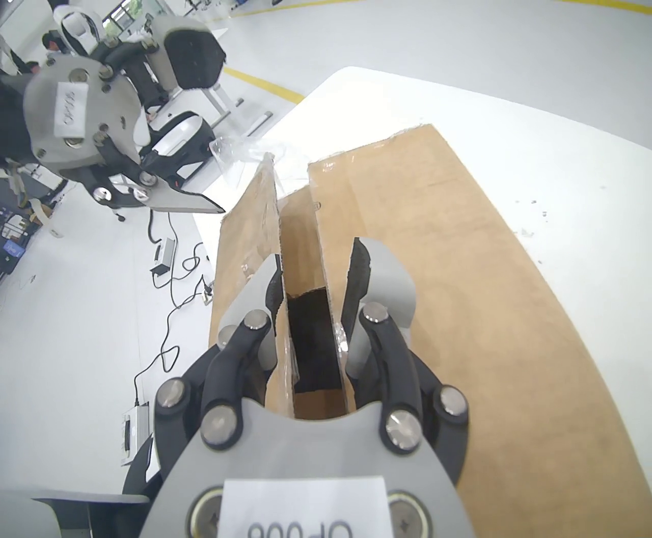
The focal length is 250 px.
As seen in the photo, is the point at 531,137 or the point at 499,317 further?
the point at 531,137

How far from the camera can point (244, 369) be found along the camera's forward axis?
0.231 feet

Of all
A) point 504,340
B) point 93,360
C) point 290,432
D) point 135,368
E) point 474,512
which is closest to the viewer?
point 290,432

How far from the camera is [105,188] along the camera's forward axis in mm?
155

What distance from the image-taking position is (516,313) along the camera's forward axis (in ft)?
0.399

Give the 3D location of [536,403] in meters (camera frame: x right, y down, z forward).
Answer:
(0.101, 0.065, 0.102)

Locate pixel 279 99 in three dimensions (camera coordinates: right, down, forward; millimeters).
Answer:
(-315, -1420, 2085)

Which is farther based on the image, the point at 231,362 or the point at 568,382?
the point at 568,382

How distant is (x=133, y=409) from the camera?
1.200m

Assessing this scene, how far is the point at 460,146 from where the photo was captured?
0.373 meters

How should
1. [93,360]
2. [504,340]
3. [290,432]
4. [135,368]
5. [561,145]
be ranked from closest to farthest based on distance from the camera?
[290,432]
[504,340]
[561,145]
[135,368]
[93,360]

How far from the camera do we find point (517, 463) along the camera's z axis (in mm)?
95

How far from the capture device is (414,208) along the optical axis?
0.175 m

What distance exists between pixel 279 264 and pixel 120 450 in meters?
1.727

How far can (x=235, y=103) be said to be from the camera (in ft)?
8.108

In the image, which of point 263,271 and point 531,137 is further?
point 531,137

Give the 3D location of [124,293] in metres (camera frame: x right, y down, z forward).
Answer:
(-1.402, 0.232, 1.758)

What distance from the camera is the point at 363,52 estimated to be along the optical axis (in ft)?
5.974

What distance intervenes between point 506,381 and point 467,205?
0.108 metres

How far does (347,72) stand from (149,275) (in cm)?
177.8

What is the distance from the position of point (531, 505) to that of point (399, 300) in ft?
0.344

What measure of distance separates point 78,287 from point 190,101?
244.4 centimetres

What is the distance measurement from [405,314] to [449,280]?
0.073 m
